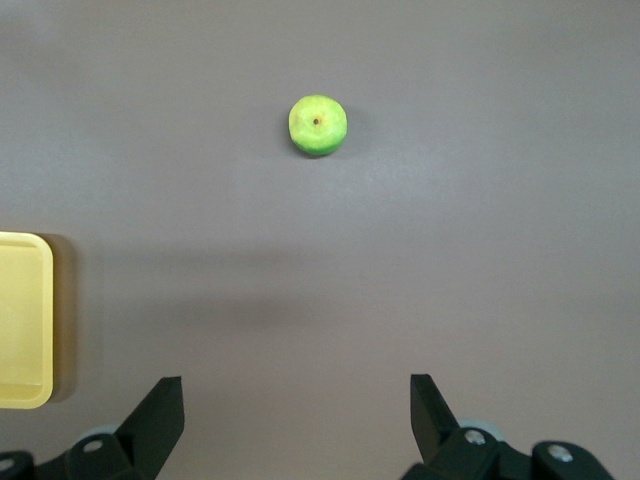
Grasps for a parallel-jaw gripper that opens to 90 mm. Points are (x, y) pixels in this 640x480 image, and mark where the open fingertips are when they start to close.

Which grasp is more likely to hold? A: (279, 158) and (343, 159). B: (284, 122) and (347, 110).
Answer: B

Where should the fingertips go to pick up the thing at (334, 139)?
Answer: [[285, 127], [350, 127]]

